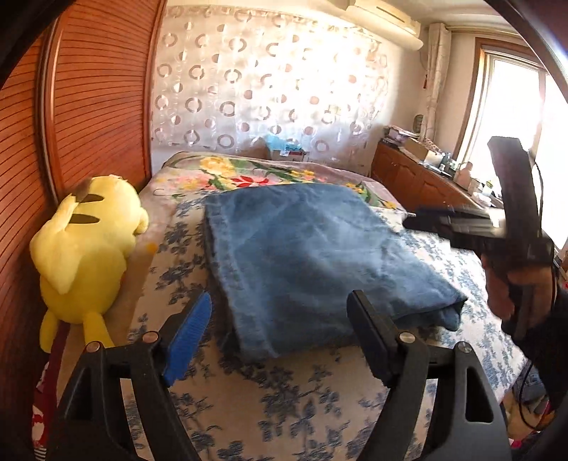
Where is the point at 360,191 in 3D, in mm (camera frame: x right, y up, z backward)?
(498, 289, -1245)

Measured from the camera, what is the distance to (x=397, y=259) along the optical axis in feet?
0.77

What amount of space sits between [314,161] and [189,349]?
7.017 feet

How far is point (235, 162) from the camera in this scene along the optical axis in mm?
1192

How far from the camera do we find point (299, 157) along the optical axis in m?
1.77

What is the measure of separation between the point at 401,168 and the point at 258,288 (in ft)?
6.62

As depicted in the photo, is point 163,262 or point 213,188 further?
point 213,188

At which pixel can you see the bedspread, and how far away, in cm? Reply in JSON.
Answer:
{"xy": [284, 401], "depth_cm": 13.9}

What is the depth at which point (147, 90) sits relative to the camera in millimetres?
741

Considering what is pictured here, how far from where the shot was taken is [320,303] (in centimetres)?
17.0

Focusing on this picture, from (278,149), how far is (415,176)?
120.6cm

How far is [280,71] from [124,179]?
5.028ft

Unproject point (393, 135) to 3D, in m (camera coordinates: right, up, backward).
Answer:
(1.149, 1.028, -1.788)

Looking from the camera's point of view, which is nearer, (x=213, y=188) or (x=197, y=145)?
(x=213, y=188)

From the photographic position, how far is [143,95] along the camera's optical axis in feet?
2.39

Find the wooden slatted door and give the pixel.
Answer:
[88, 106]

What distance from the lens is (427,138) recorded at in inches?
62.30

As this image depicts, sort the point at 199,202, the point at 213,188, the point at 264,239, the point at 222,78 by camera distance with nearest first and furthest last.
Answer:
the point at 264,239
the point at 199,202
the point at 213,188
the point at 222,78

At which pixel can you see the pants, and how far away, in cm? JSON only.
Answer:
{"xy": [320, 262], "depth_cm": 20.7}

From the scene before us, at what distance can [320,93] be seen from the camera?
5.339 feet
